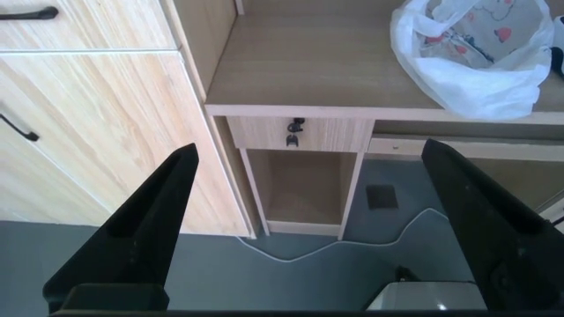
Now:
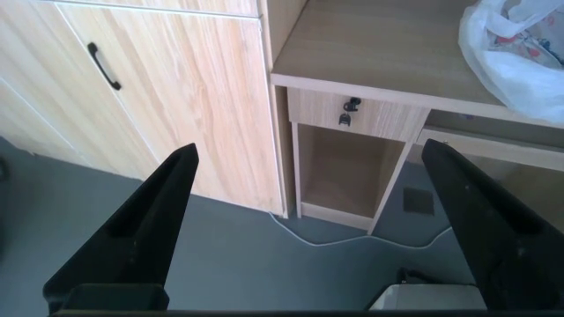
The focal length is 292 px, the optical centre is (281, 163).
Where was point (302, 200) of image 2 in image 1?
[267, 219]
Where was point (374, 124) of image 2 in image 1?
[323, 140]
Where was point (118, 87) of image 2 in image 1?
[35, 138]
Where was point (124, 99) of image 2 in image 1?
[46, 148]
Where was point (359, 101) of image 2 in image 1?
[302, 121]
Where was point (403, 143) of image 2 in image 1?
[355, 154]
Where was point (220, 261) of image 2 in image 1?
[191, 297]
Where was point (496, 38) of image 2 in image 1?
[425, 38]
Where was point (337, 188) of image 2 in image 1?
[300, 200]
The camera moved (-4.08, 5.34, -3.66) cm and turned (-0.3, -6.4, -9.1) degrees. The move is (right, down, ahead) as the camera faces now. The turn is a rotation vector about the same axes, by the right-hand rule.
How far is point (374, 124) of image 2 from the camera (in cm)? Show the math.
In image 1: (323, 140)
Lens distortion: small
Without the rotation = (323, 140) rotated by (0.3, 6.4, 9.1) degrees = (360, 148)
Disparity in y = 148 - 124 = 24 px
Pixels from centre = 148 - 163 = -15 px
Depth = (focal length * move down - pixels from centre * move ahead) / disparity = (292 * 5.34 - (-15) * (-3.66)) / 24 = (1559.28 - 54.9) / 24 = 1504.38 / 24 = 62.7 cm
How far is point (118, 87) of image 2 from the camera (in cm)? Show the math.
In image 1: (35, 138)
Lens distortion: small
Without the rotation = (35, 138) rotated by (0.3, 6.4, 9.1) degrees = (92, 105)
Disparity in x = 92 - 118 = -26 px
Pixels from centre = 92 - 281 = -189 px
Depth = (focal length * move right - pixels from centre * move ahead) / disparity = (292 * (-4.08) - (-189) * (-3.66)) / (-26) = (-1191.36 - 691.74) / (-26) = -1883.1 / (-26) = 72.4 cm
